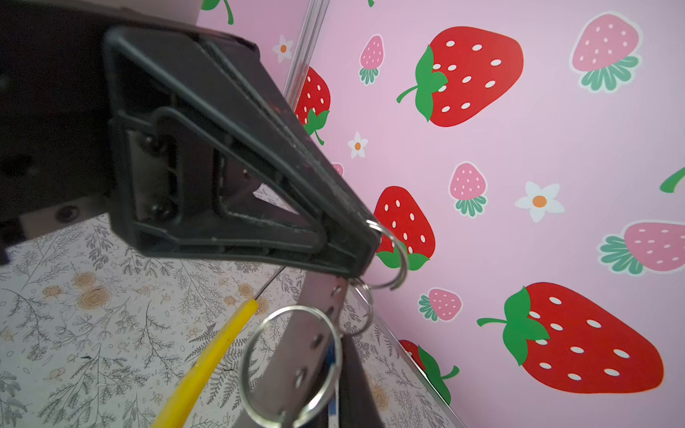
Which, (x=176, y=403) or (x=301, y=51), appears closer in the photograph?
(x=176, y=403)

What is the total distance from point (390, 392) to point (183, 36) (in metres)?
0.609

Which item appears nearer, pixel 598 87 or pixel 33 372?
pixel 33 372

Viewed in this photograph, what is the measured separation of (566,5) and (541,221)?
1.013ft

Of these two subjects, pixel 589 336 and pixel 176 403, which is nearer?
pixel 176 403

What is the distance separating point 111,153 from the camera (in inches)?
2.87

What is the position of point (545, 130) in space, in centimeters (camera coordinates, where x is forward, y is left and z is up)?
(42.1, -32.8, 12.7)

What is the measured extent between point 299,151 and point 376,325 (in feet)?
2.060

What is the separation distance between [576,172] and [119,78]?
540mm

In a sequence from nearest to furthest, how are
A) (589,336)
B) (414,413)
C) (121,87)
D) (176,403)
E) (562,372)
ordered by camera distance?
(121,87) < (176,403) < (589,336) < (562,372) < (414,413)

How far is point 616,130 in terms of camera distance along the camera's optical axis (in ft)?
1.219

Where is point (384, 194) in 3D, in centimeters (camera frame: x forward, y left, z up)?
(63.1, -10.1, 4.6)

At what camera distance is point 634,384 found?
394 millimetres

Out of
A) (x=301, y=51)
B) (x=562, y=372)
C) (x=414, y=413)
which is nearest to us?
(x=562, y=372)

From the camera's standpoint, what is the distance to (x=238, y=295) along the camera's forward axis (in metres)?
0.528

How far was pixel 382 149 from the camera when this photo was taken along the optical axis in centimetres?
61.8

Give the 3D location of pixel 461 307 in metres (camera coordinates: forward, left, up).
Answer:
(0.543, -0.245, -0.180)

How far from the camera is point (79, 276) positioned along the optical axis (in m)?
0.423

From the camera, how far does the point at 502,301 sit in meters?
0.492

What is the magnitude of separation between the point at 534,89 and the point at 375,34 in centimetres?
35.3

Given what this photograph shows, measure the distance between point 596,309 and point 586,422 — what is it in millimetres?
179

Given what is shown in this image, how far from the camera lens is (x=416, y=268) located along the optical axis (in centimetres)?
59.8

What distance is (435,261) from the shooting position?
0.566m
